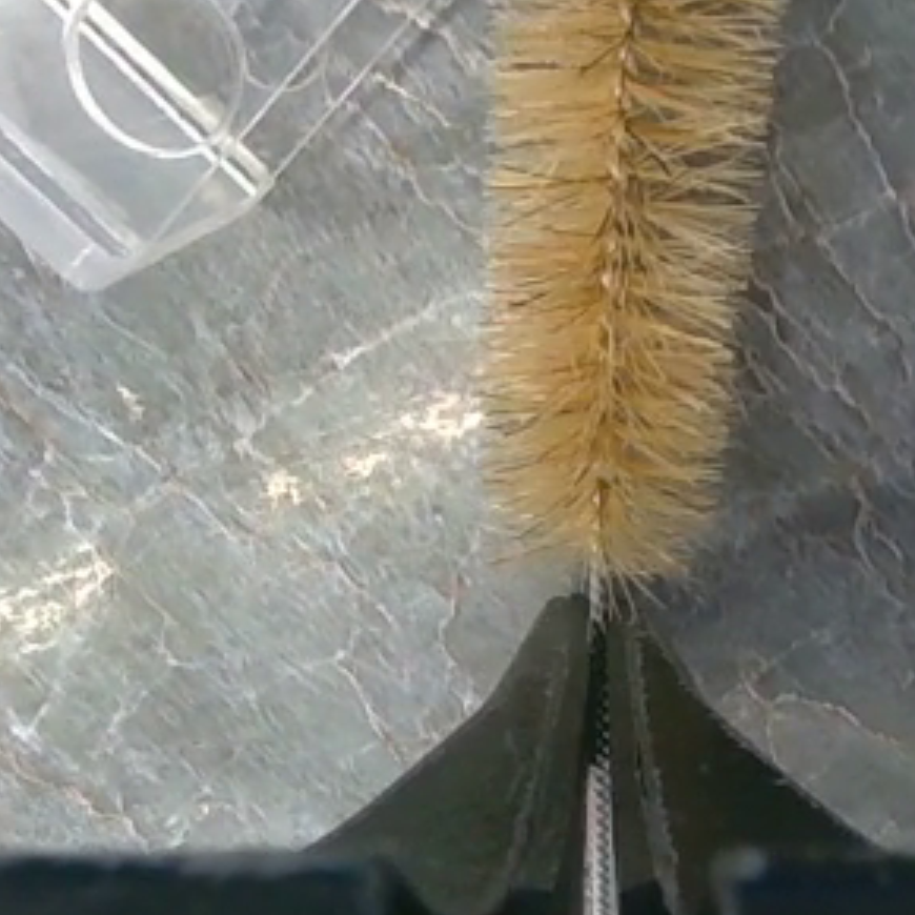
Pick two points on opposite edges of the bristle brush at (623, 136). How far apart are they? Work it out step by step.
Actual size ≈ 2.6 cm
Edges: (497, 120), (760, 154)
Size in pixels = √((760 - 497)² + (154 - 120)²) = 265 px
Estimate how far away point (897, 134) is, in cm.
12.5
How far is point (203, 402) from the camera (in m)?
0.148
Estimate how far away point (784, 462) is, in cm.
14.1
